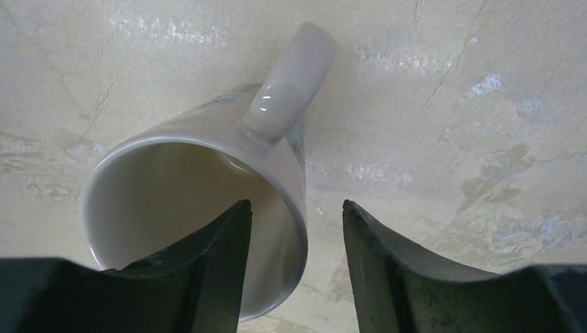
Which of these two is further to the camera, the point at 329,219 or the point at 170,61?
the point at 329,219

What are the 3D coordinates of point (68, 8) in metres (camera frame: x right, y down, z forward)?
(-0.160, -0.112, 0.220)

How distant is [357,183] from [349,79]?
0.086 meters

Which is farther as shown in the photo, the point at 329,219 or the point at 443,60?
the point at 329,219

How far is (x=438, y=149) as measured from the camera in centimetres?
24.1

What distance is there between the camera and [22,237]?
0.315 m

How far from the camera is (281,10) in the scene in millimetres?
209

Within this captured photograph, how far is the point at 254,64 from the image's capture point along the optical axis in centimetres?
22.6

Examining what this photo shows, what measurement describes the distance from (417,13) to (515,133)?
0.119 metres

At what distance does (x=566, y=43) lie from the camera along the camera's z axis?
0.203m

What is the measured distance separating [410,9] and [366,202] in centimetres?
15.0

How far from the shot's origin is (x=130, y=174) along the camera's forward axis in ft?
0.437

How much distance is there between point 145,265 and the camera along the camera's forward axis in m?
0.073

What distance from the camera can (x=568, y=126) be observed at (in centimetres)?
22.5

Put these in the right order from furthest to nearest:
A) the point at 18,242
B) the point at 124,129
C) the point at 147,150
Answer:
the point at 18,242 > the point at 124,129 > the point at 147,150

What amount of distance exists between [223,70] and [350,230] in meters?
0.162

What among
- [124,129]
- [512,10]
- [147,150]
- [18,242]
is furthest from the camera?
[18,242]

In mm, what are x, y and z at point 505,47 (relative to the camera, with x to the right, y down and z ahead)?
(145, -82, 207)

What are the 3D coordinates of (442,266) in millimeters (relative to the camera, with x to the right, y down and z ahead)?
(35, 23, 70)

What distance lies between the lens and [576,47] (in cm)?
20.3

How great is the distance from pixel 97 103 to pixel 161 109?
2.07 inches

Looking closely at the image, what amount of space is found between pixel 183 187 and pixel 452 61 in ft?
0.657

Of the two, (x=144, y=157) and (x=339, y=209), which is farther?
(x=339, y=209)
